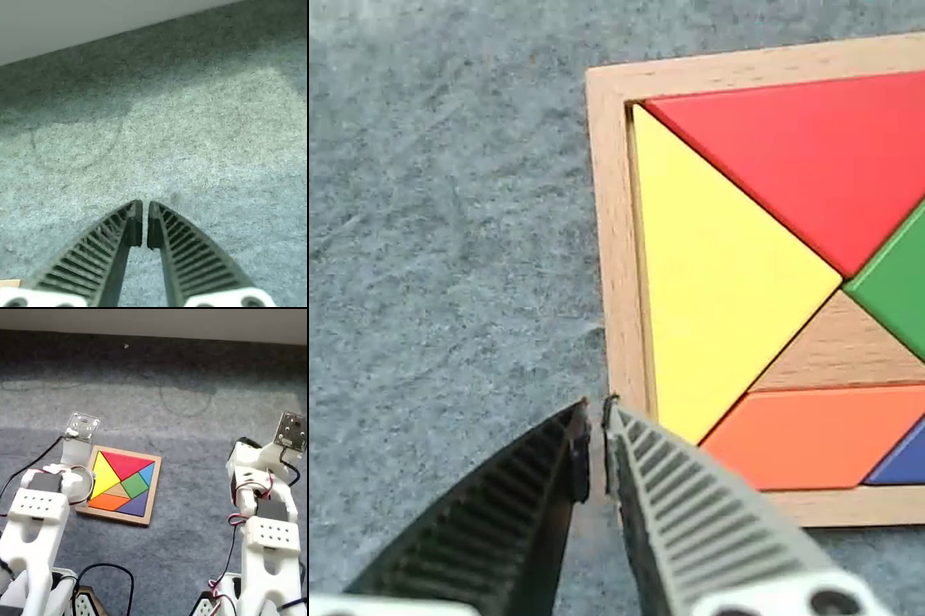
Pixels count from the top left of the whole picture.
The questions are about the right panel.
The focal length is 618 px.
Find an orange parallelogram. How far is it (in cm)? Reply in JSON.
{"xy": [815, 432], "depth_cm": 15.5}
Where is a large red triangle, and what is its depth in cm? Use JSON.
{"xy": [844, 137], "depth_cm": 15.2}
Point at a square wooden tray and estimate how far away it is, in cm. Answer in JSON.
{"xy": [614, 206], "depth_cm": 16.0}
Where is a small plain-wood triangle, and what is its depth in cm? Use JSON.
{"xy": [850, 360], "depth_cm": 15.3}
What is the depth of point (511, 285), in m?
0.17
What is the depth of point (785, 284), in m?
0.15
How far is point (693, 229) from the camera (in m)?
0.16
